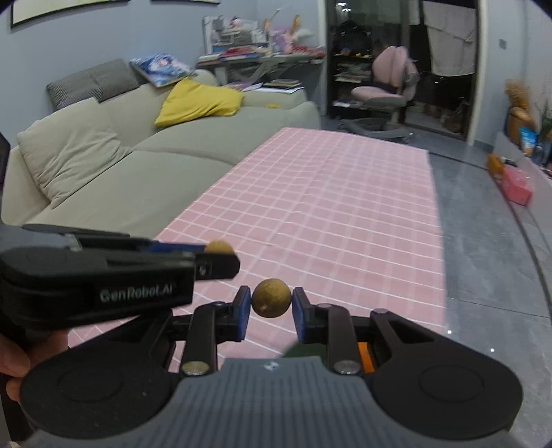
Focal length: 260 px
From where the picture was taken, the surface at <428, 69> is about 7.8 feet away.
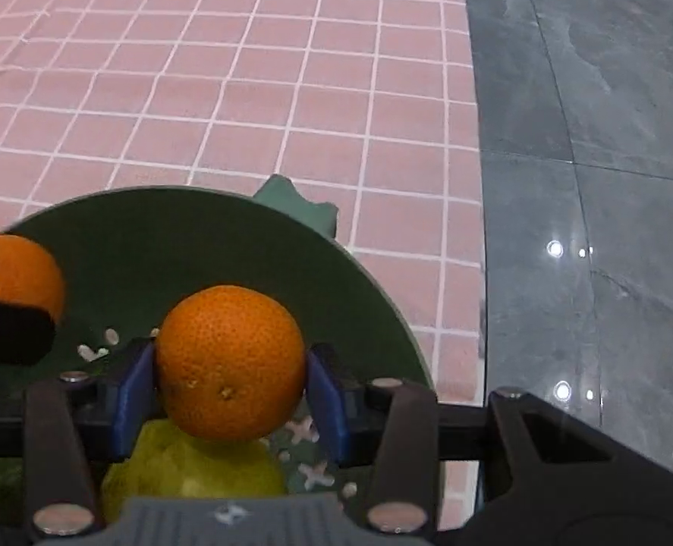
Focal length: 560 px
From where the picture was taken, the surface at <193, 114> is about 1.1 feet away.
